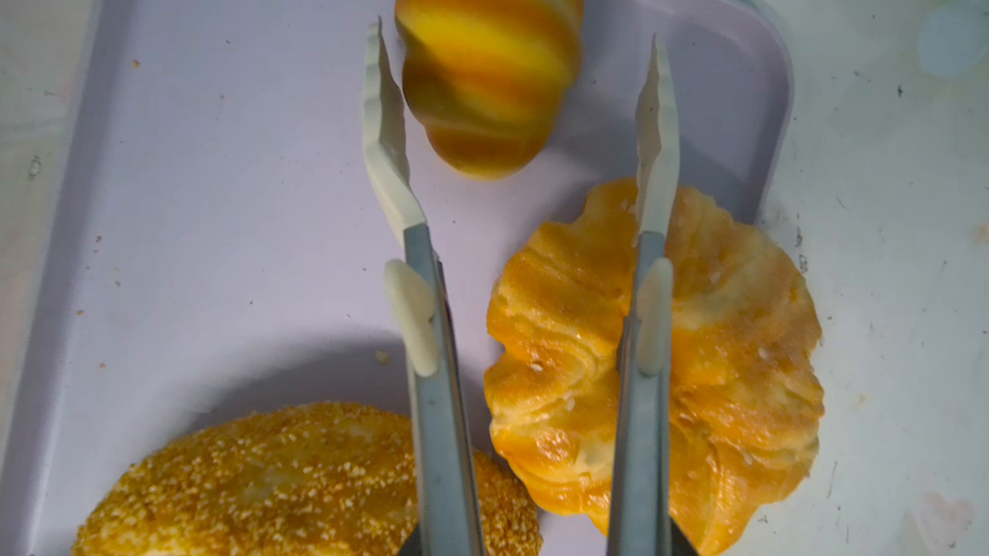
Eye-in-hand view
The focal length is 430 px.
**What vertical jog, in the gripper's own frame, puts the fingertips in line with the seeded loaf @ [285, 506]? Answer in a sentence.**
Move the gripper 3.1 cm down.

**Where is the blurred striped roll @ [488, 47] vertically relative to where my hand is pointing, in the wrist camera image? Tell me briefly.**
Around 9.0 cm up, I think.

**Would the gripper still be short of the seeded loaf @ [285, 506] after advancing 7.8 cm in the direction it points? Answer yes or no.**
No.

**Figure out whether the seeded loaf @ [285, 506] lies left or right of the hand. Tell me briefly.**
Left, I think.

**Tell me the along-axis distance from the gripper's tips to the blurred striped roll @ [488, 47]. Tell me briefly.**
Around 10.0 cm to go.

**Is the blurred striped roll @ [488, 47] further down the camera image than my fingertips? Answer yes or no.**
No.

